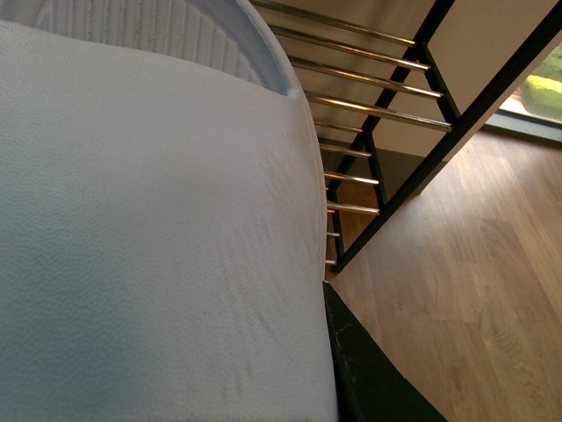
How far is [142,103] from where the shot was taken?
0.07 m

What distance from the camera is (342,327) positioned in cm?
7.6

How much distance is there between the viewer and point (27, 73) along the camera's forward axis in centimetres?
6.4

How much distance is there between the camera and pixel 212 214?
6.4 centimetres

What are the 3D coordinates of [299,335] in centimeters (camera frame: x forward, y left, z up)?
(7.1, -0.4, -2.4)

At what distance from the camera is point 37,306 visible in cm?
5.6

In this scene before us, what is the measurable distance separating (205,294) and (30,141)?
40 mm

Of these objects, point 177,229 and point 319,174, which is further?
point 319,174

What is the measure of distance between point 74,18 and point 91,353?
88 millimetres

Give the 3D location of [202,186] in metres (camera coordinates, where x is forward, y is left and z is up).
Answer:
(0.065, 0.015, 0.005)

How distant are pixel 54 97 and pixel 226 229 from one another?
1.57 inches

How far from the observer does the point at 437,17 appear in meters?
0.45

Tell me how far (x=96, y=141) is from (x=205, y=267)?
0.098 ft

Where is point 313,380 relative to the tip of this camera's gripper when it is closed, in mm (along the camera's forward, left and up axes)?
(-35, 2, -9)

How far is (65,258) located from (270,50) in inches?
2.94

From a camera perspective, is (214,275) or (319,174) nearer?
(214,275)

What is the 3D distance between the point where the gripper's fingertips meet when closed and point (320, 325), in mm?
27

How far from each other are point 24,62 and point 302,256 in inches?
2.58

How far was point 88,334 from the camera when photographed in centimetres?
5.6

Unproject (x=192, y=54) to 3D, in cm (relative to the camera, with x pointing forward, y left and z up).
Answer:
(10.0, 2.5, 4.6)

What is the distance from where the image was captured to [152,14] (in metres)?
0.10

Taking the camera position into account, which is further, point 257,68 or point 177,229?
point 257,68

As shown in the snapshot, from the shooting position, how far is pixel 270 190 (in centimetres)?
7.2
